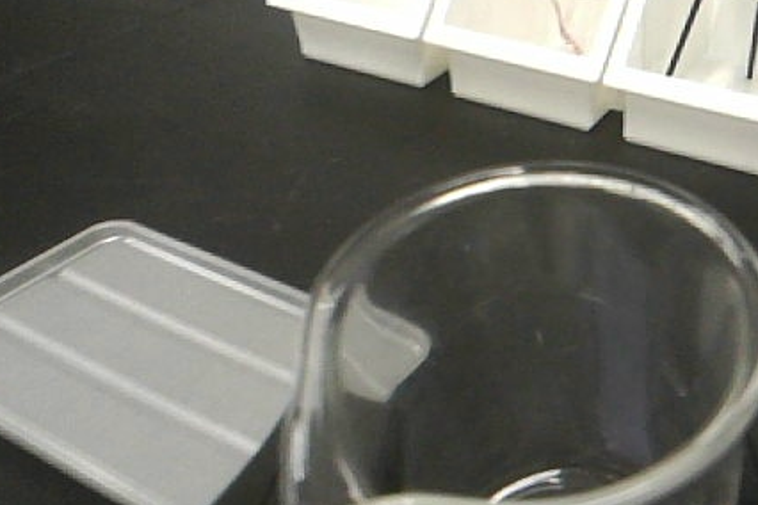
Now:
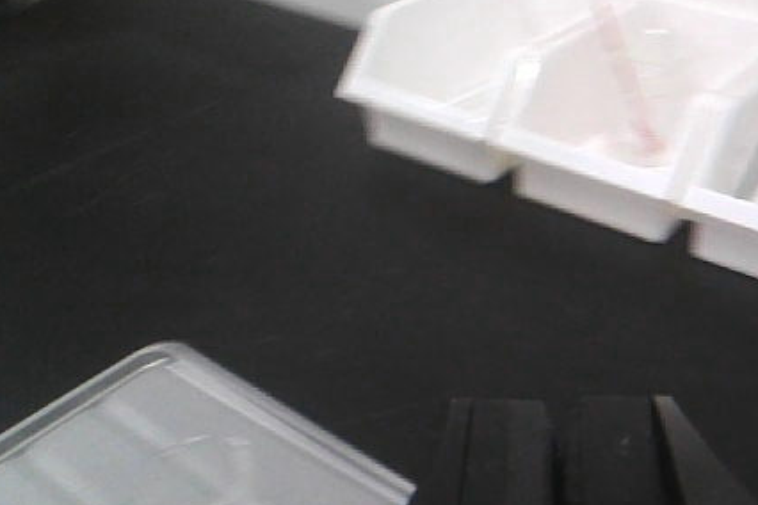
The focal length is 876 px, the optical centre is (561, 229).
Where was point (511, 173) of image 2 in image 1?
[442, 74]
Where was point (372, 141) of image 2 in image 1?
[302, 53]
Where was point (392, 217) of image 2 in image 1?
[329, 116]
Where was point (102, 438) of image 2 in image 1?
[63, 301]
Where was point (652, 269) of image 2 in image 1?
[583, 152]
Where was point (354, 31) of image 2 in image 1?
out of view
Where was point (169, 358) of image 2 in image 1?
[125, 234]
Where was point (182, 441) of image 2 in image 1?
[144, 300]
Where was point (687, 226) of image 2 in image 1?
[616, 114]
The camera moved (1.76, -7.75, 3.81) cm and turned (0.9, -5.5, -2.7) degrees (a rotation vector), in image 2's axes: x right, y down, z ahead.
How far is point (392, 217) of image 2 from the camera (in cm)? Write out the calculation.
Same point in image 1: (329, 116)
Lens distortion: small
Corrected for the turn = (329, 116) rotated by (-0.9, 5.5, 2.7) degrees = (422, 123)
Disparity in y = 123 − 217 = -94 px
Pixels from centre = 123 − 229 = -106 px
Depth = (focal length × move down − pixels from centre × move ahead) ÷ disparity = (876 × (-7.75) − (-106) × 3.81) ÷ (-94) = (-6789 − (-403.86)) ÷ (-94) = -6385.14 ÷ (-94) = 67.9 cm
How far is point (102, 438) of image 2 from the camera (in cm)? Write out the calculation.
Same point in image 1: (63, 301)
Lens distortion: small
Corrected for the turn = (63, 301) rotated by (-0.9, 5.5, 2.7) degrees = (165, 291)
Disparity in y = 291 − 438 = -147 px
Pixels from centre = 291 − 229 = 62 px
Depth = (focal length × move down − pixels from centre × move ahead) ÷ disparity = (876 × (-7.75) − 62 × 3.81) ÷ (-147) = (-6789 − 236.22) ÷ (-147) = -7025.22 ÷ (-147) = 47.8 cm
